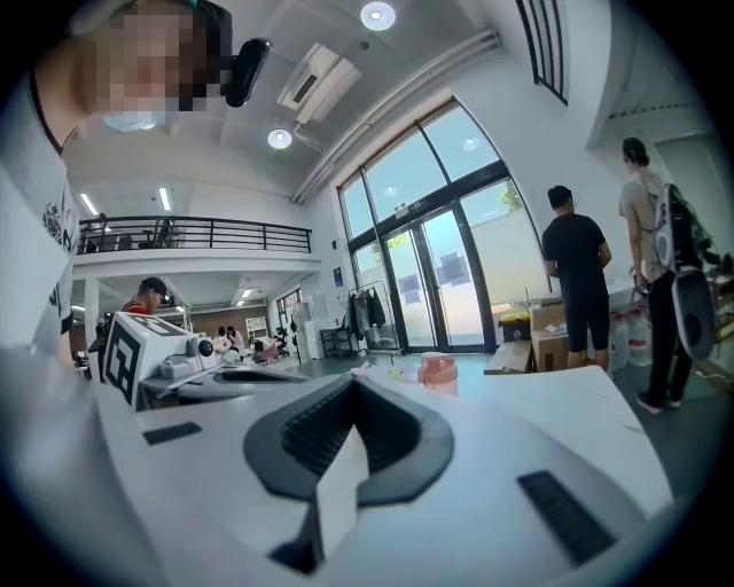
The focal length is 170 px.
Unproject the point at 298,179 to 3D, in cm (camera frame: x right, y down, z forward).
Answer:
(-178.9, -340.8, 452.4)

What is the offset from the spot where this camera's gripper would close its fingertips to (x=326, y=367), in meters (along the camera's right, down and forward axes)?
(-0.641, 1.471, 3.213)

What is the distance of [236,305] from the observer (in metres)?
5.727

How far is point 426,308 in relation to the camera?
2838 millimetres

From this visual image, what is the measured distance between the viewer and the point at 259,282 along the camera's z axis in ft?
15.554

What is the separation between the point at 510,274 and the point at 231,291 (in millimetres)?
6812

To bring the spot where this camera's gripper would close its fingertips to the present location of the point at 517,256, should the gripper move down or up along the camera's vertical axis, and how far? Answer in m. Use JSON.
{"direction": "up", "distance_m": 0.528}

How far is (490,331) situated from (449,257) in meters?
1.282

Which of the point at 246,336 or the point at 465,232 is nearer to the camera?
the point at 465,232

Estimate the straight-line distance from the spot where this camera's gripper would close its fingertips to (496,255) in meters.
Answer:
2.738

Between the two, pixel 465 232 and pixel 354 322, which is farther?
pixel 354 322

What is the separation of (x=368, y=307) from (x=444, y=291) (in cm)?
136.1

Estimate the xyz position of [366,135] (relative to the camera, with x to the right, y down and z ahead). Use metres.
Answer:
(0.174, -3.320, 2.923)

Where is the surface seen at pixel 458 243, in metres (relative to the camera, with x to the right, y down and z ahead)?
(1.528, -0.748, 2.382)

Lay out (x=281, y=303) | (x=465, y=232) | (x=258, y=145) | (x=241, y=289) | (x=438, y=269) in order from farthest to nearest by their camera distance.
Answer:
(x=281, y=303), (x=241, y=289), (x=258, y=145), (x=438, y=269), (x=465, y=232)

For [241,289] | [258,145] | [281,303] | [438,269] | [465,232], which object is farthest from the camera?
[281,303]

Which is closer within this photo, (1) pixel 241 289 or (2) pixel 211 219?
(2) pixel 211 219

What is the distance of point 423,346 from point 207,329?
6.972m

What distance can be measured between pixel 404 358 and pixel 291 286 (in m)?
4.222

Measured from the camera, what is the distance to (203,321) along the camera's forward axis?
16.424ft

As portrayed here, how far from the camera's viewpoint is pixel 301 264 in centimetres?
420.3

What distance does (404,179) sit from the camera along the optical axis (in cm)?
287.1

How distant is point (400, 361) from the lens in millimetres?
2709

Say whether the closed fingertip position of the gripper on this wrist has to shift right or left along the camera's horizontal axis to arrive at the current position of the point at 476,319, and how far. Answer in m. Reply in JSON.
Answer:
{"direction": "right", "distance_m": 1.769}

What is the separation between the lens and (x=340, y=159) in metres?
3.554

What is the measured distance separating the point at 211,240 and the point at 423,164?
14.609 feet

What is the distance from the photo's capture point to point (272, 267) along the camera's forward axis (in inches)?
144.74
